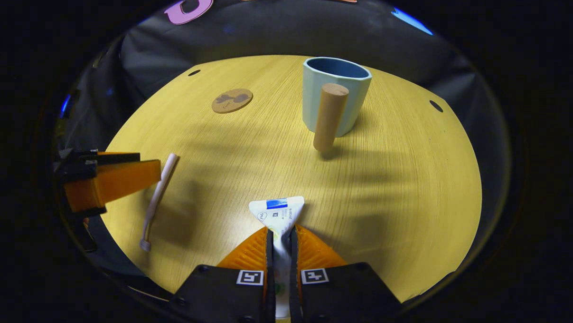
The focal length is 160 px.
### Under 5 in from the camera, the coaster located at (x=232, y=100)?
no

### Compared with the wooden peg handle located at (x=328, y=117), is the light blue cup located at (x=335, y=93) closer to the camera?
yes

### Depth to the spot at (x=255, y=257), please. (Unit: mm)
Estimated at 84 mm.

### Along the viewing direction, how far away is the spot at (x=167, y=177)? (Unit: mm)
172 mm.

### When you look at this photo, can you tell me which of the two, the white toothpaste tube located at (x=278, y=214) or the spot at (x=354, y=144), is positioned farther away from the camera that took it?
Probably the spot at (x=354, y=144).

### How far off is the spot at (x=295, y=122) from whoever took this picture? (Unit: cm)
21.5 cm.

